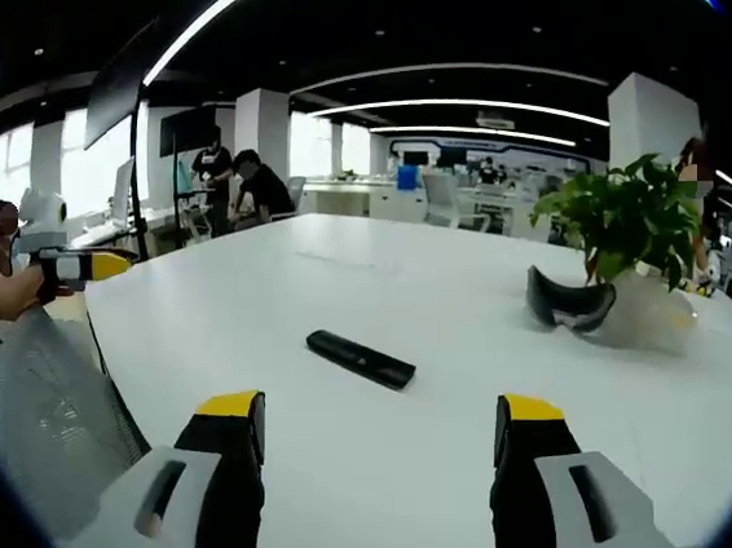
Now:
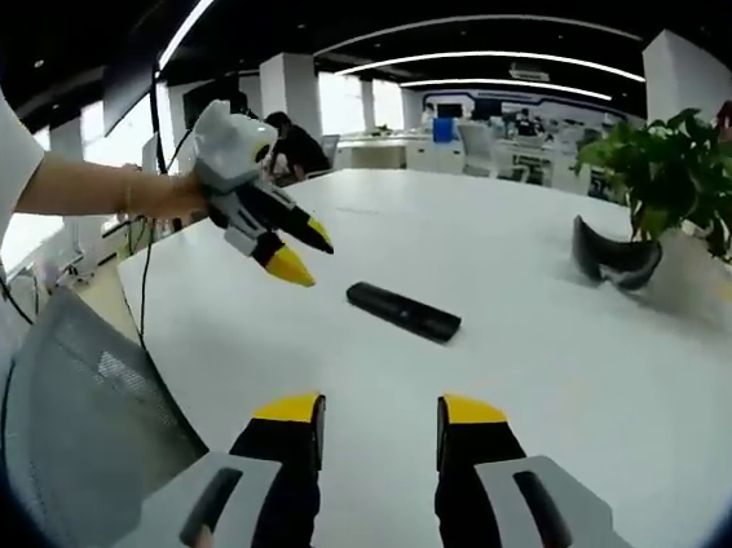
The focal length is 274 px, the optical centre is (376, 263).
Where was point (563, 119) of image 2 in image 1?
[526, 166]
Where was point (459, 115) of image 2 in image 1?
[425, 163]
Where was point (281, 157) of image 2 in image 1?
[248, 195]
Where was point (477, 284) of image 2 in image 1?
[432, 333]
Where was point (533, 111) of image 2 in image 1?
[497, 159]
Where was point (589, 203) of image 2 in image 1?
[545, 251]
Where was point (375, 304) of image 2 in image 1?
[334, 351]
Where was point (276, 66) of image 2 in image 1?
[252, 102]
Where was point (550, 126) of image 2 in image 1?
[513, 173]
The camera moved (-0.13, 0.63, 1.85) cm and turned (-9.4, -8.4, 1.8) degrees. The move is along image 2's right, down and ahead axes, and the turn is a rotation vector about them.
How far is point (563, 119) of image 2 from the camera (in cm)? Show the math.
Match in image 1: (526, 166)
Lens distortion: too large to triangulate
Estimated depth ≈ 406.1 cm
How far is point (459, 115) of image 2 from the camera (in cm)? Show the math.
Match in image 1: (425, 163)
Lens distortion: too large to triangulate
Estimated depth ≈ 481.9 cm
